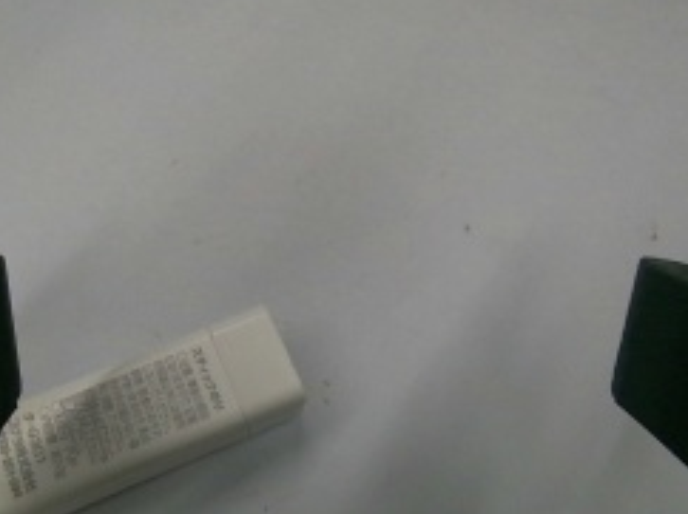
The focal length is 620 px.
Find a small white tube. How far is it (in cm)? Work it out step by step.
Position in the image: (117, 427)
Edges: (53, 389), (102, 495)
Span in pixels = √((102 - 53)² + (495 - 389)²) = 117 px
True span ≈ 2.1 cm
Depth = focal length · true span / span in pixels = 620 · 2.1 / 117 = 11.1 cm
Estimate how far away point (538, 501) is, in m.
0.122
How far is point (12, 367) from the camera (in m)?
0.094
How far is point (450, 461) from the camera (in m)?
0.125
